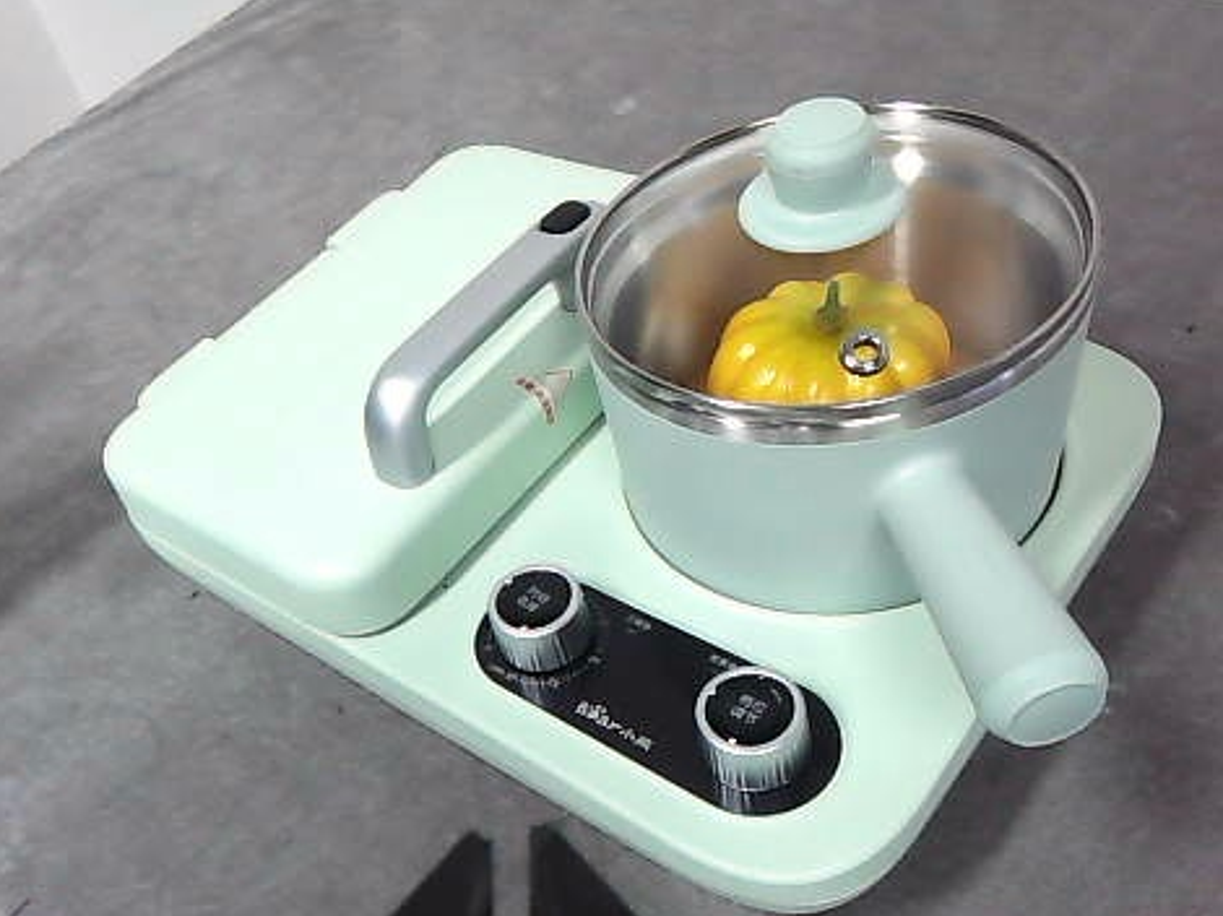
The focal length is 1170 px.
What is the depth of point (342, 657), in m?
0.437
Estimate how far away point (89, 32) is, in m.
1.447
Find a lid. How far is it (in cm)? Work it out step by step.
Position in the image: (932, 201)
Opposite edges: (578, 270), (1094, 270)
Size in the image = 1094 - 578 = 516 px
Physical size ≈ 15.7 cm
Distance = focal length * physical size / size in the image = 1170 * 15.7 / 516 = 35.6 cm
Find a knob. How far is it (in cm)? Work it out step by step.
Position in the image: (539, 607)
Opposite edges: (521, 568), (558, 668)
Size in the image = sqrt((558 - 521)^2 + (668 - 568)^2) = 107 px
Physical size ≈ 3.8 cm
Distance = focal length * physical size / size in the image = 1170 * 3.8 / 107 = 41.6 cm
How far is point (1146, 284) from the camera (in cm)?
52.8
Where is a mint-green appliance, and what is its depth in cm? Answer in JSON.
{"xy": [474, 568], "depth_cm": 43.8}
